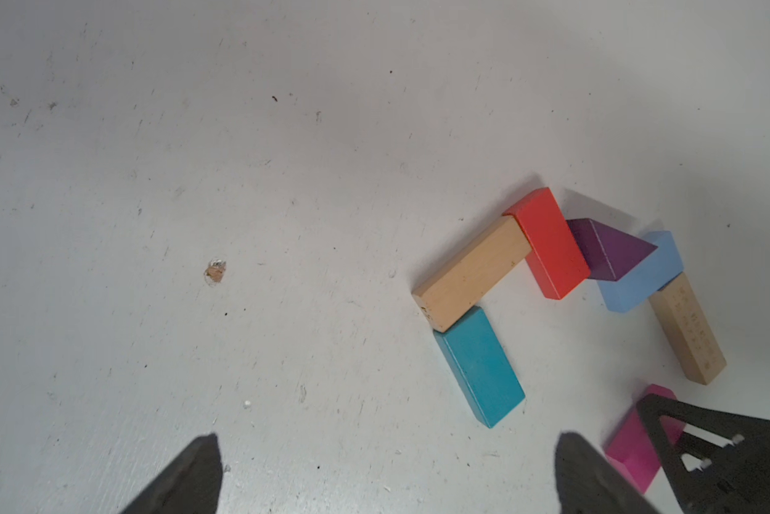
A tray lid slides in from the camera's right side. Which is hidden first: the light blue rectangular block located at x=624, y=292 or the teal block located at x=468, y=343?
the light blue rectangular block
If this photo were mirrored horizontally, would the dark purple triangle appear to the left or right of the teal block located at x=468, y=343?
left
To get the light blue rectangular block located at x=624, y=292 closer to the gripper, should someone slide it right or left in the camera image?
left
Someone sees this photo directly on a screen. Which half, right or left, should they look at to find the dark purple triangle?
right
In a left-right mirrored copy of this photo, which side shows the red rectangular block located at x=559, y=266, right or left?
left
